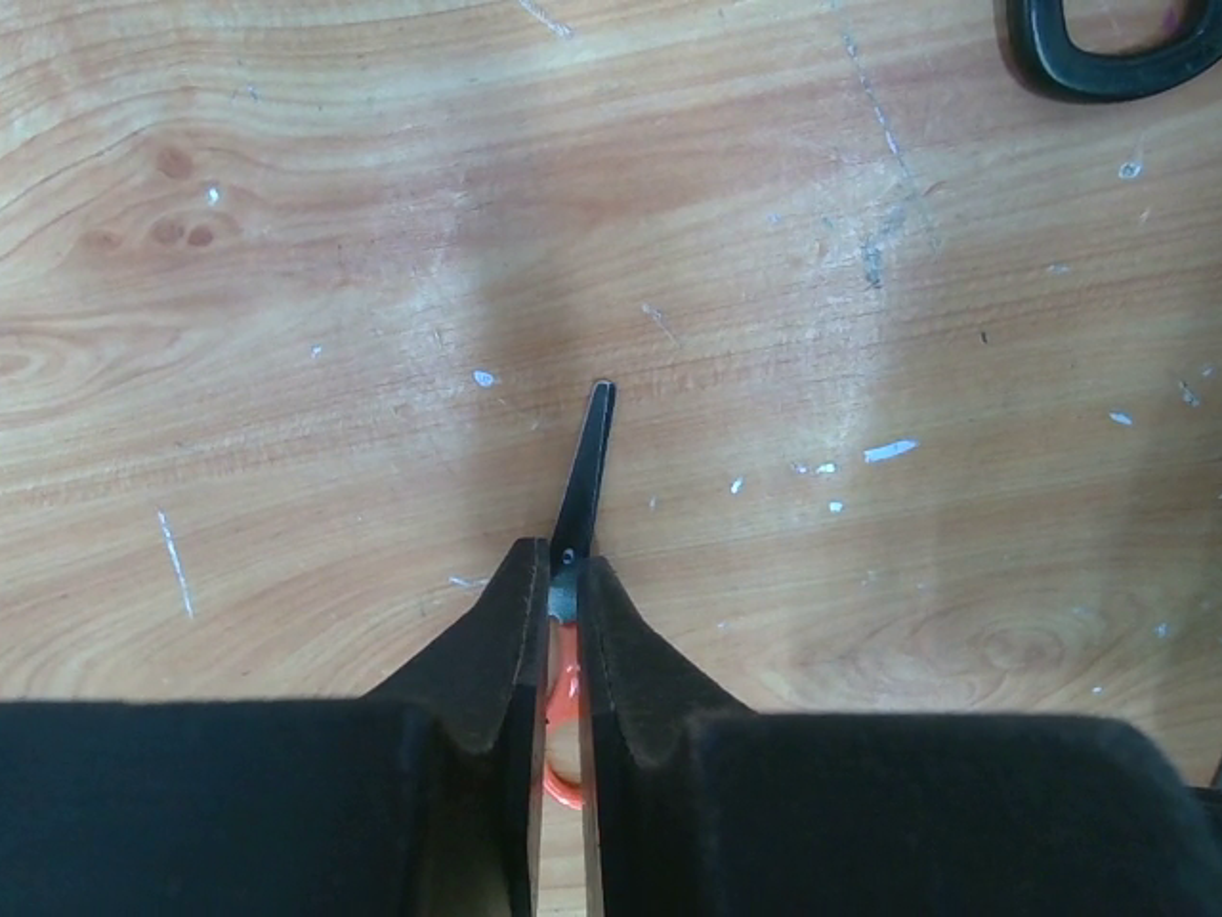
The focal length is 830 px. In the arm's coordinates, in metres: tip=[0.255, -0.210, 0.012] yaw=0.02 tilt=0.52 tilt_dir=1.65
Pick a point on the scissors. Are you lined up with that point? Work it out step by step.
Scissors: pixel (1077, 75)
Spot straight below the gripper: (563, 561)
Gap right in the image ≈ 0.071 m
Gap up in the image ≈ 0.083 m
Image right, in the arm's axes = (cos(yaw), sin(yaw)) = (cos(0.02), sin(0.02)) = (1.000, 0.020)
Image up, in the arm's axes = (-sin(yaw), cos(yaw)) = (-0.020, 1.000)
Move = gap right × image right + gap up × image up = 0.071 × (1.000, 0.020) + 0.083 × (-0.020, 1.000) = (0.069, 0.084) m
Goal = tip + move = (0.255, -0.210) + (0.069, 0.084) = (0.324, -0.126) m
Length of the move = √(0.069² + 0.084²) = 0.109 m
Lined up (within 0.02 m)? 0.109 ≥ 0.02, so no
